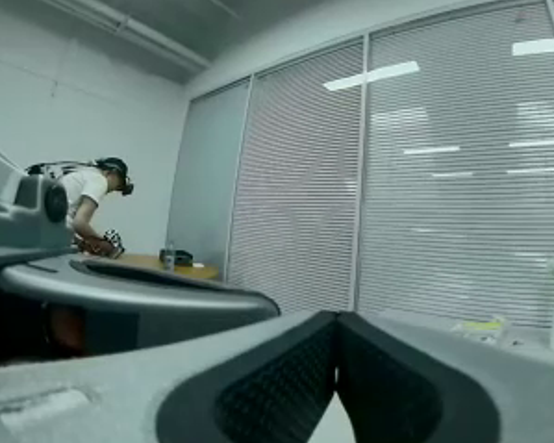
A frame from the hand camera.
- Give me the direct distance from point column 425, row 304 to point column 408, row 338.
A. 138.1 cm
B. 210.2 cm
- A. 138.1 cm
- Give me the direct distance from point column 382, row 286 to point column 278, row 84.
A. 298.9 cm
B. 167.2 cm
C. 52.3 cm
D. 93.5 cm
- B. 167.2 cm
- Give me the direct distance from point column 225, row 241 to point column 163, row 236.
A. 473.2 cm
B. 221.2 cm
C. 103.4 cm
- C. 103.4 cm
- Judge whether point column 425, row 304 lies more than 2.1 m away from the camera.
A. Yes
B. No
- B. No
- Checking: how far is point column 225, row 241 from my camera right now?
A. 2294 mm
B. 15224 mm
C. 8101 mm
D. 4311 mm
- A. 2294 mm
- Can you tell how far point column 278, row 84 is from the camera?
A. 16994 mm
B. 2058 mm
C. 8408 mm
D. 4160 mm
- B. 2058 mm
